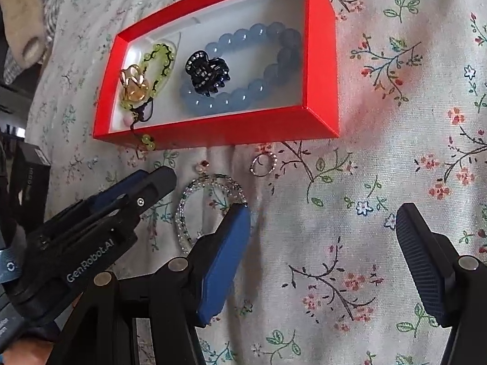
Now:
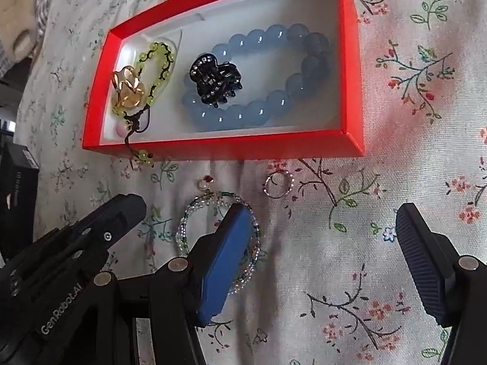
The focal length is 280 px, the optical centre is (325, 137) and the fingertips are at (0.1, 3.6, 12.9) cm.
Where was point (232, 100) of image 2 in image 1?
[221, 90]
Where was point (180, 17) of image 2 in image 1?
[179, 21]
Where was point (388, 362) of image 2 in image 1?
[364, 335]
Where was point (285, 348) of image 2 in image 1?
[268, 318]
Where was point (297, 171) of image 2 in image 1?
[280, 152]
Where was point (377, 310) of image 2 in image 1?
[352, 281]
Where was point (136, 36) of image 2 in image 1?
[141, 38]
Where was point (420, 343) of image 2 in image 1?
[395, 316]
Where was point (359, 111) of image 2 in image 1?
[330, 95]
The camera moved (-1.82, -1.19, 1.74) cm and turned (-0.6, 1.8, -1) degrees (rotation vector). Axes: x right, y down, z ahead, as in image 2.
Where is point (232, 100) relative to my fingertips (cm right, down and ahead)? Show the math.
In image 1: (221, 90)
Lens distortion: too large to triangulate
Estimated depth ≈ 13.2 cm
Right of the camera ≈ -4.6 cm
Down from the camera ≈ -1.8 cm
Offset = (right, down, depth) - fingertips = (-4.6, -1.8, 13.2) - (0.1, 3.6, 12.9) = (-4.7, -5.4, 0.3) cm
Between the fingers? no
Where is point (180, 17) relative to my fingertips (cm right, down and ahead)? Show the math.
In image 1: (179, 21)
Lens distortion: too large to triangulate
Estimated depth ≈ 15.1 cm
Right of the camera ≈ -9.3 cm
Down from the camera ≈ -7.7 cm
Offset = (right, down, depth) - fingertips = (-9.3, -7.7, 15.1) - (0.1, 3.6, 12.9) = (-9.4, -11.3, 2.2) cm
Between the fingers? no
